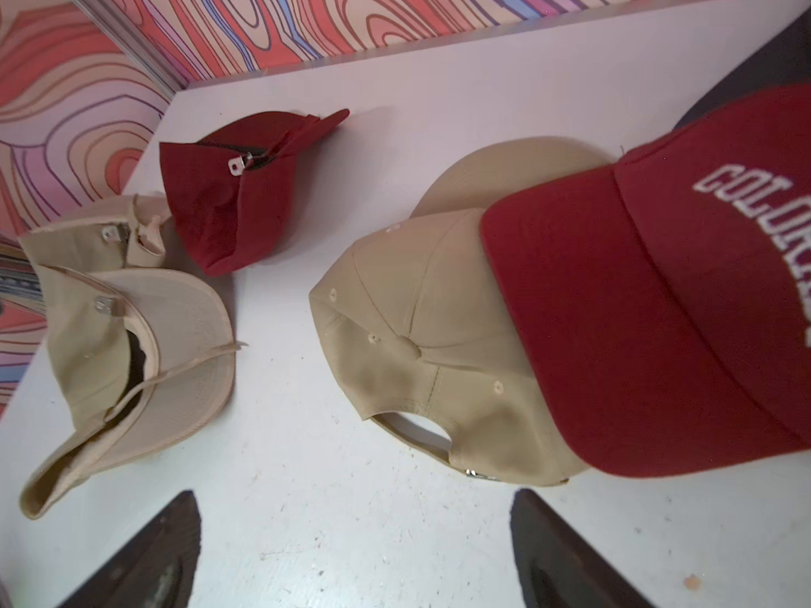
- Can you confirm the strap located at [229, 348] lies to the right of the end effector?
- nope
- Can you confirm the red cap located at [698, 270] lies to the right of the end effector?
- yep
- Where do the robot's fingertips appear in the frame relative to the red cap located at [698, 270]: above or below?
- below
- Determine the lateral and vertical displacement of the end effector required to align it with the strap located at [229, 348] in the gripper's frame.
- left by 5.4 inches; down by 4.9 inches
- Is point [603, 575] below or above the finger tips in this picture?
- below
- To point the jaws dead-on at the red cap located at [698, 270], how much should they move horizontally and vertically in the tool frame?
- right by 5.9 inches; up by 1.0 inches
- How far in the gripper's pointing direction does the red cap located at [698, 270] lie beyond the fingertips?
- roughly 3.5 inches
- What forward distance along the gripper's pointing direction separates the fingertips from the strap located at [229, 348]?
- roughly 10.1 inches
